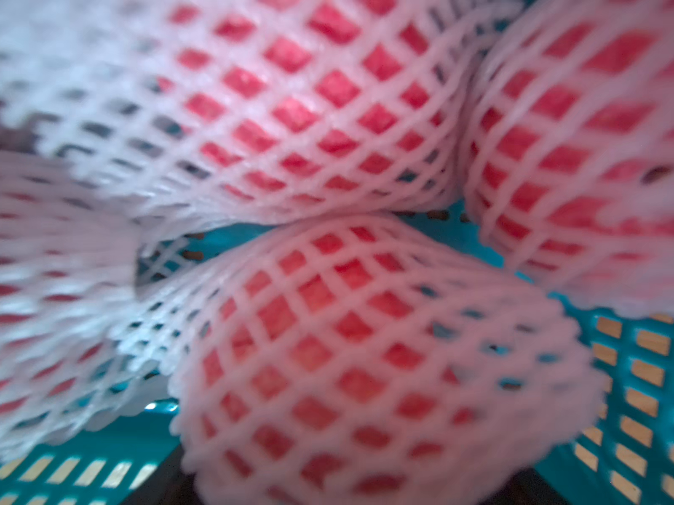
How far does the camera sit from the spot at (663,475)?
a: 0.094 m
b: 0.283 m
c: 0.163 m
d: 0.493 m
a
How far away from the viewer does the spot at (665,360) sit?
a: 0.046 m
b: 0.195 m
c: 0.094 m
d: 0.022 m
c
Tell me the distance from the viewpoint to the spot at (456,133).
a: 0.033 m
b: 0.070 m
b
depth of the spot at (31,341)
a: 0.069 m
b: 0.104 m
a
